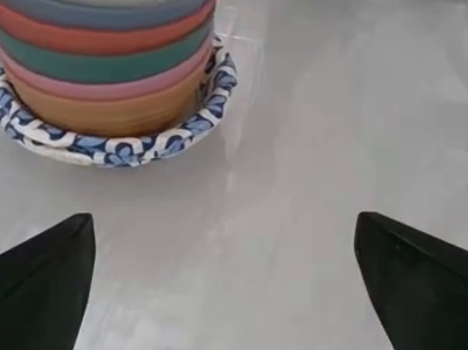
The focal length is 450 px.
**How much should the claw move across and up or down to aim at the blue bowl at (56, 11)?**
7.7 centimetres left and 4.8 centimetres up

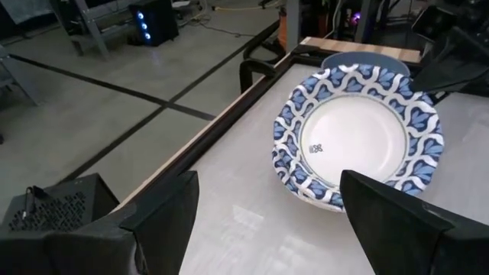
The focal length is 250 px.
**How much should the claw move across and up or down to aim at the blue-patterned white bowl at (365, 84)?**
14.6 centimetres right and 1.3 centimetres up

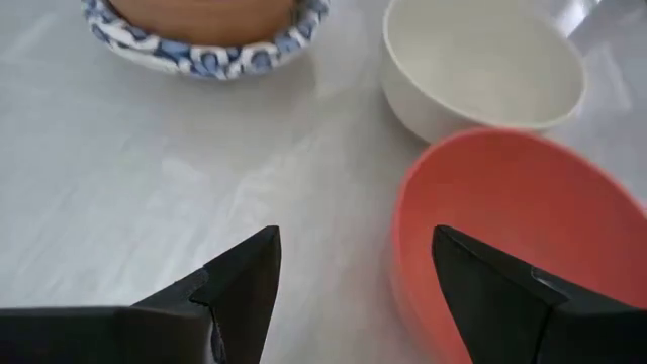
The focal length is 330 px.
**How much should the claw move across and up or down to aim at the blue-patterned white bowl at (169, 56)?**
11.9 centimetres left and 6.2 centimetres up

